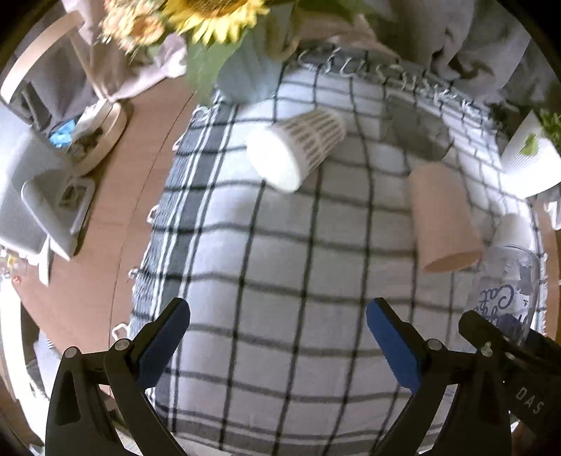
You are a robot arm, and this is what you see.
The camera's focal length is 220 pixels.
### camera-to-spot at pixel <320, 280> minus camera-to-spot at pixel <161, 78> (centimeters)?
-13.1 cm, approximately.

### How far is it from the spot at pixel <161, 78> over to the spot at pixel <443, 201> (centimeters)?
Straight line: 56.7 cm.

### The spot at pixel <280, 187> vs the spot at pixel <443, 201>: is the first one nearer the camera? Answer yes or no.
no

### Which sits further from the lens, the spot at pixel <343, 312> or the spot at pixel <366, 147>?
The spot at pixel <366, 147> is the more distant one.

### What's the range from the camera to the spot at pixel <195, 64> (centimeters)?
15.1 cm or so.

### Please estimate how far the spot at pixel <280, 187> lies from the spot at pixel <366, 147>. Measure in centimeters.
It's about 13.1 cm.

